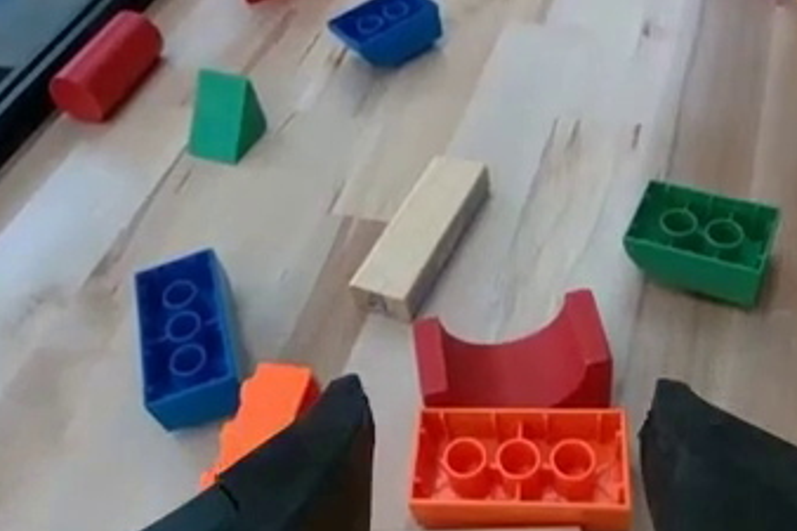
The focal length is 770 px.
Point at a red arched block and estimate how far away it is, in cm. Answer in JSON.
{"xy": [545, 369], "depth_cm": 25.4}
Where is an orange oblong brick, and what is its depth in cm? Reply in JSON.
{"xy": [512, 468], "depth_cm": 23.2}
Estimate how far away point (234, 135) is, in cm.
35.9
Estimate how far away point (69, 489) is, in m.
0.267
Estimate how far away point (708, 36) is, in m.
0.369
